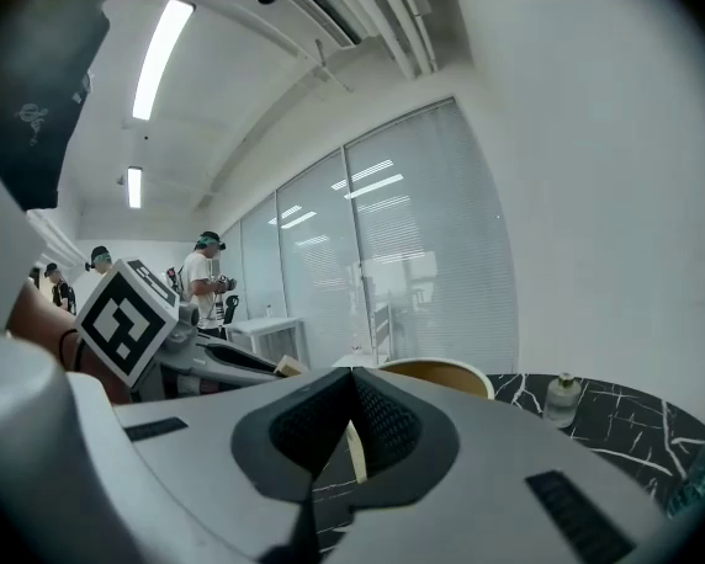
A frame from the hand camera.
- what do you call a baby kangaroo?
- a joey
- Where along the depth axis is the container at x=443, y=376, counting from the camera?
- It's 25 centimeters away.
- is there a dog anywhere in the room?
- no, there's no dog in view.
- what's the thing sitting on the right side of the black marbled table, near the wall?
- a small clear bottle
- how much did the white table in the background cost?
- can't tell from a photo
